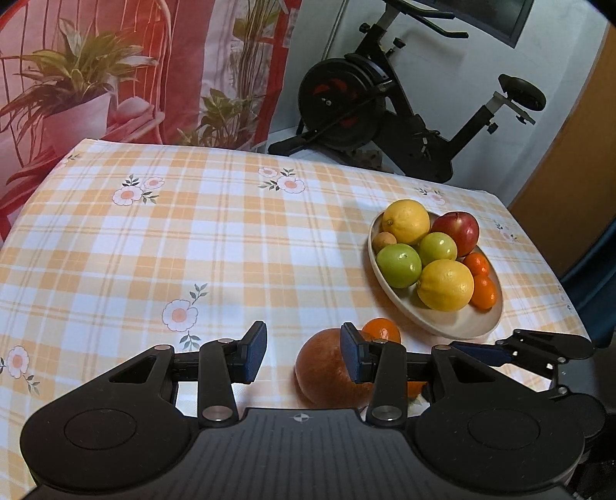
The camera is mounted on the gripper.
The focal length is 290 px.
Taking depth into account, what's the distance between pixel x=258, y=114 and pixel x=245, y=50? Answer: 0.257 metres
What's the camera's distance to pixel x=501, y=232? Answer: 0.458 metres
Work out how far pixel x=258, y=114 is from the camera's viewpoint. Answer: 0.854 metres
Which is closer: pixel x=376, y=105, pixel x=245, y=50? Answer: pixel x=245, y=50
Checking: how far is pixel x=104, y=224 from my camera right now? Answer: 0.257 metres
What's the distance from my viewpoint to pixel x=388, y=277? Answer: 0.272 metres
